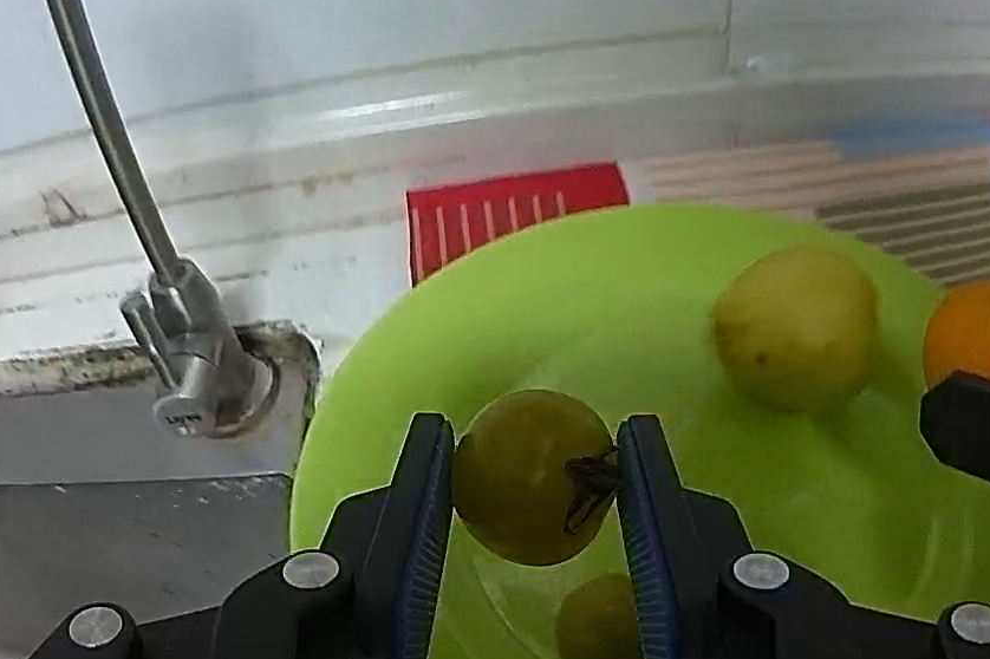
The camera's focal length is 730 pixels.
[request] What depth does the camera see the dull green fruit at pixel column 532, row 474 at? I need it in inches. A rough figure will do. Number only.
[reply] 4
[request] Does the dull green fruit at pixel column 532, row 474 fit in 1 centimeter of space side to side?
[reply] nope
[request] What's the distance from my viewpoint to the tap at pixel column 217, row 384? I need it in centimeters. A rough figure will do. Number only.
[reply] 22
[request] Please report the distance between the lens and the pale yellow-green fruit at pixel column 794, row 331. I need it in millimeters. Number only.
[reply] 185
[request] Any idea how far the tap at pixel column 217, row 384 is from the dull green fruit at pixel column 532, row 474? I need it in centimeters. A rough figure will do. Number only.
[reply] 16
